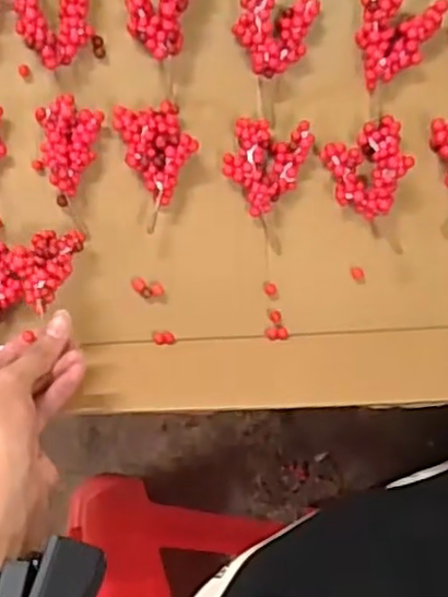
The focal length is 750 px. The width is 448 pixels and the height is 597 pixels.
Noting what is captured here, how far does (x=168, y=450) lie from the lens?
39.16 inches

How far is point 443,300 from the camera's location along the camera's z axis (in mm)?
546

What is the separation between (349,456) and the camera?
103.2 cm

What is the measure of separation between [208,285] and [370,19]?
0.676 ft

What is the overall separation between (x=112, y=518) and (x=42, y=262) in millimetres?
460

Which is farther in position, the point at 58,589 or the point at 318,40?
the point at 318,40

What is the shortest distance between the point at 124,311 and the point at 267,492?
569 millimetres

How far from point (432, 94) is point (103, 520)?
1.861 feet

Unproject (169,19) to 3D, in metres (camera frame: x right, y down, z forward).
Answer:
(-0.038, -0.183, 0.522)

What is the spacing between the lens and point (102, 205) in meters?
0.52

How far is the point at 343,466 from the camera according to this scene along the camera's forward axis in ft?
3.38

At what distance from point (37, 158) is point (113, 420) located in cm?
53.9

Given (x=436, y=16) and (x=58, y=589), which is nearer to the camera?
(x=58, y=589)

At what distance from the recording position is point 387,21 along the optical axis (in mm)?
544

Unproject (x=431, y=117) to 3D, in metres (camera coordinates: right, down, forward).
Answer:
(0.140, -0.122, 0.556)

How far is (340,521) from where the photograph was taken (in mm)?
489

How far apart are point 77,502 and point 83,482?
29 millimetres

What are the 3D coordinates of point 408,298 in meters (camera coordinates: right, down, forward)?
(0.126, 0.002, 0.541)

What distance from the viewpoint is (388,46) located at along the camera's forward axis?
1.786 ft

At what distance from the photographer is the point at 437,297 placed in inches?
21.46

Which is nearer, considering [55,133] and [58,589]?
[58,589]
